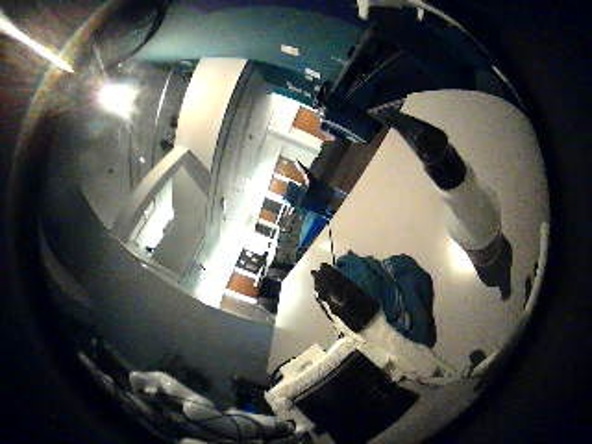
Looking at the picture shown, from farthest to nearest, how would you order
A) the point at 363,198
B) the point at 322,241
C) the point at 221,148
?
the point at 221,148 > the point at 322,241 > the point at 363,198

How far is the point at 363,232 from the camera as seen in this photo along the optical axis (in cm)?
50.3

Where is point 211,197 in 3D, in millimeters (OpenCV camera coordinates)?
(-2452, -657, 3791)

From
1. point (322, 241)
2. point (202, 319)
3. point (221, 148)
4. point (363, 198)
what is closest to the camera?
point (363, 198)

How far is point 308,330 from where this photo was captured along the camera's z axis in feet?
1.76

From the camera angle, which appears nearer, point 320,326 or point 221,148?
point 320,326

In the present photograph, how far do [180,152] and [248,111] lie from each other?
2290 mm

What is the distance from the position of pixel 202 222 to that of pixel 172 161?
201.2cm

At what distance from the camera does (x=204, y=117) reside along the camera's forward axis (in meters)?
2.60

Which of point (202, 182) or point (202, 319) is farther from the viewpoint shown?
point (202, 182)

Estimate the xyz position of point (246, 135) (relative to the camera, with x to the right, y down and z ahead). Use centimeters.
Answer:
(-155.6, -273.8, 407.3)

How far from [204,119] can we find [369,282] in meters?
4.28

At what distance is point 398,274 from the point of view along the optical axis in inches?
10.30

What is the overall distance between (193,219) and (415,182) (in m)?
5.04

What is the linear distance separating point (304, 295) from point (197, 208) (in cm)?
428.6

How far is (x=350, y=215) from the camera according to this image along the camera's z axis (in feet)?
2.14

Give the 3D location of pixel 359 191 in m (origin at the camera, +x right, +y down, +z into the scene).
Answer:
(0.321, -0.135, 0.644)

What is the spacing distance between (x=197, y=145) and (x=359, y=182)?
4.10m

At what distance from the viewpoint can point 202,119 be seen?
2625mm

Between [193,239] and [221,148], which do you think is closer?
[221,148]

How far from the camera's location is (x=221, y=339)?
4.467 ft

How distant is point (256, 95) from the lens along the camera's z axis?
10.618 ft

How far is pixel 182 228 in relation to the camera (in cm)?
394.4
